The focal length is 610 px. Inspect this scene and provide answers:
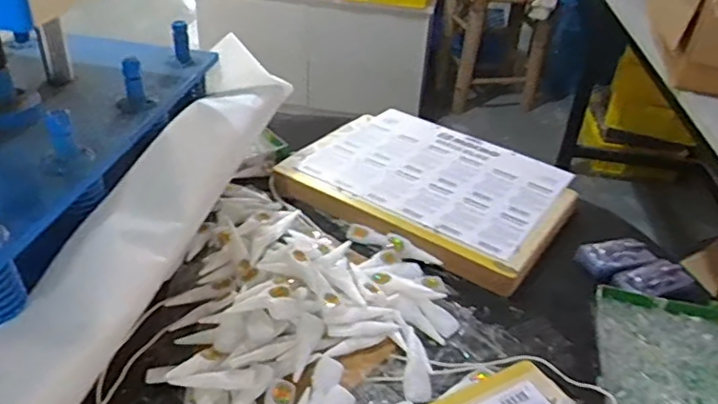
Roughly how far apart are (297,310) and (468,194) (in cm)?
37.1

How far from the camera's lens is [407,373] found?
68.5cm

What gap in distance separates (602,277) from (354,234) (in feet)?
1.16

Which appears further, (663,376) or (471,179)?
(471,179)

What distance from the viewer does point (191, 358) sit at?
65.1 cm

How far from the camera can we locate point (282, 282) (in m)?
0.75

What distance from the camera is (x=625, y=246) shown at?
2.877 ft

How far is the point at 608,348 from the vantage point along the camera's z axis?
0.73m

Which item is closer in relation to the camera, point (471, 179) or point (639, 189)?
point (471, 179)

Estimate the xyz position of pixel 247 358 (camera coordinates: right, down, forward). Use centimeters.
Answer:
(-12.0, 16.8, 65.5)

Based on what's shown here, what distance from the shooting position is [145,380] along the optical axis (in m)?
0.64

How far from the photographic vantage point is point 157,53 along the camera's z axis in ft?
2.67

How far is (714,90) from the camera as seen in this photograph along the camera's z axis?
4.737 ft

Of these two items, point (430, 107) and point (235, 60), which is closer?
point (235, 60)

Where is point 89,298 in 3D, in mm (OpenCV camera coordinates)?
(-236, 84, 534)

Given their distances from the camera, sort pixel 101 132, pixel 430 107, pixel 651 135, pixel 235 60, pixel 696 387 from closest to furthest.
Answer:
1. pixel 101 132
2. pixel 696 387
3. pixel 235 60
4. pixel 651 135
5. pixel 430 107

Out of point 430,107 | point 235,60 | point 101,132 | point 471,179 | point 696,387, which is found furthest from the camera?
point 430,107

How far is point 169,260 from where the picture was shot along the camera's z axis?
0.60 m

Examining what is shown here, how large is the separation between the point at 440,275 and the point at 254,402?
316mm

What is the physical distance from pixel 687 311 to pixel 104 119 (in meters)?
0.74

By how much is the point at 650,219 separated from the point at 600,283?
1741mm

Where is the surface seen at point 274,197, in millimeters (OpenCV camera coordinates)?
(-132, -7, 959)

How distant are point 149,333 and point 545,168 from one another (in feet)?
2.18
